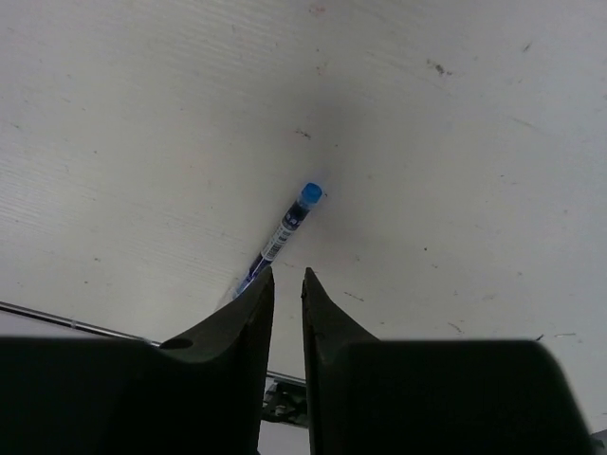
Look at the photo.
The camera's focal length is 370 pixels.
Distance from camera to the surface at (91, 191): does it exceed 10 in?
No
How much distance separates the camera from the surface at (561, 336)? Measure in inches.
10
the depth at the surface at (502, 142)? Measure in inches.
6
the surface at (155, 272) vs the surface at (272, 424), which is further away
surface at (272, 424)
Give me the depth of the surface at (471, 72). Measure in inches.
6
